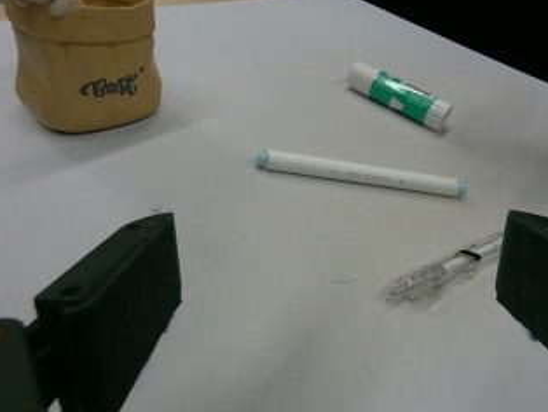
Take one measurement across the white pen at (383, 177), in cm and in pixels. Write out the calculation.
Real span: about 14.4 cm
Edge pixels: (257, 157), (465, 190)
Span in the image = sqrt((465 - 257)^2 + (190 - 157)^2) = 211 px
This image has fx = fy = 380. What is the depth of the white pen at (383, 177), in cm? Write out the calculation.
Depth = focal length * real span / span in the image = 380 * 14.4 / 211 = 25.9 cm
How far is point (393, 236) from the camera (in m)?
0.225
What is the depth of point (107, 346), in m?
0.063
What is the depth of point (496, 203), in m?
0.271
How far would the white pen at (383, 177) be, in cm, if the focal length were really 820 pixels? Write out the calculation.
Depth = focal length * real span / span in the image = 820 * 14.4 / 211 = 56.0 cm
